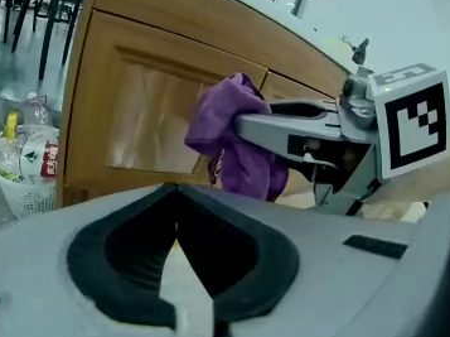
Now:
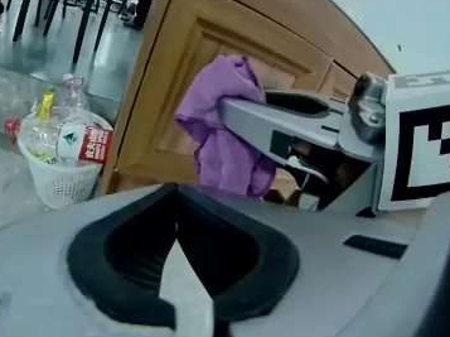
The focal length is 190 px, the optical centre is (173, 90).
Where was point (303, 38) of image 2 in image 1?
[229, 52]
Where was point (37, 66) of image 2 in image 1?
[5, 84]
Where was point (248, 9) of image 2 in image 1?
[165, 32]
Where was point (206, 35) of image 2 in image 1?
[128, 61]
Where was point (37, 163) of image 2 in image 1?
[5, 182]
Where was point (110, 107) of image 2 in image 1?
hidden
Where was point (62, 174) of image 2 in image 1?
[29, 191]
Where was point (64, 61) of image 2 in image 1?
[32, 77]
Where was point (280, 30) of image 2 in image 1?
[202, 48]
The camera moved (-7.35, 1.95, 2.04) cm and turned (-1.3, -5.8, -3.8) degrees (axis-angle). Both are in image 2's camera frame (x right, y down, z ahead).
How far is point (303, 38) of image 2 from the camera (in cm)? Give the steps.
Same point in image 1: (229, 52)
Lens distortion: too large to triangulate
Estimated depth ≈ 23.7 cm
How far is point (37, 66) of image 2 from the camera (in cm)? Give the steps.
Same point in image 1: (5, 84)
Lens distortion: too large to triangulate
Estimated depth ≈ 66.6 cm
